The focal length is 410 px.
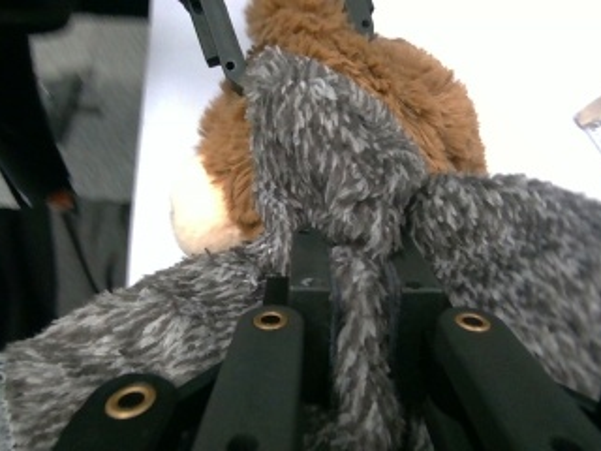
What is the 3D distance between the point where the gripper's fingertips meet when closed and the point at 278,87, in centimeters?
4.8

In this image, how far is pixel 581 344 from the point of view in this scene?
8.2 centimetres

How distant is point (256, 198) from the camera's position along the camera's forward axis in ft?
0.40

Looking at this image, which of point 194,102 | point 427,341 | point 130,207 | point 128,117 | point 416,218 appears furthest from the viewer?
point 128,117

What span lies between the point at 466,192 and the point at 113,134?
128.8 cm

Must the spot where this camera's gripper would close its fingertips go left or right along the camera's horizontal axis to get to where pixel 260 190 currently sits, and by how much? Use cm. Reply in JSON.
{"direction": "left", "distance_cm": 2.2}

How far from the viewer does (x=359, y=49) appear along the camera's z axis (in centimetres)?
16.6

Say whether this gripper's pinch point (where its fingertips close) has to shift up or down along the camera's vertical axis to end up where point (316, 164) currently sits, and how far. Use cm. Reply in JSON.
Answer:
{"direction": "up", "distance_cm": 2.1}

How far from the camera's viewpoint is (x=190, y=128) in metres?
0.29

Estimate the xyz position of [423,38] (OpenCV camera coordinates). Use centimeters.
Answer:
(10.0, -15.2, 32.9)

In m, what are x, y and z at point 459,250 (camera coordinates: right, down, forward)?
(0.037, 0.006, 0.095)

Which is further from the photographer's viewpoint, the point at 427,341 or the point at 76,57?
the point at 76,57

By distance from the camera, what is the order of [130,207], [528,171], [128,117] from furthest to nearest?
[128,117], [130,207], [528,171]

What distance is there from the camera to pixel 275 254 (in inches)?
4.05

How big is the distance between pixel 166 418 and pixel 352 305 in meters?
0.04

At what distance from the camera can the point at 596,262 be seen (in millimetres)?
87

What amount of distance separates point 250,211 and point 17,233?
0.988ft

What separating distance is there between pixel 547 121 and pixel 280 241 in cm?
26.0

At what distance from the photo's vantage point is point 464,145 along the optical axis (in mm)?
158

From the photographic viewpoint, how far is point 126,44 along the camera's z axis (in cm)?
143.3

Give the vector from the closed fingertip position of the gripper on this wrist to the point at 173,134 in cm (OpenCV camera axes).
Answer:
(-9.8, -7.0, 17.3)

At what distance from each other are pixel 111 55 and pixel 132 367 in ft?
5.20

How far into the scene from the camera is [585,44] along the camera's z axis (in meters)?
0.32

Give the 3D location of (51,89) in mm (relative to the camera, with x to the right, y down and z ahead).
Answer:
(-798, -437, 1311)

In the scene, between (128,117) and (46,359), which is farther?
(128,117)

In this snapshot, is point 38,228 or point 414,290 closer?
point 414,290

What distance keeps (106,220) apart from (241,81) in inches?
11.83
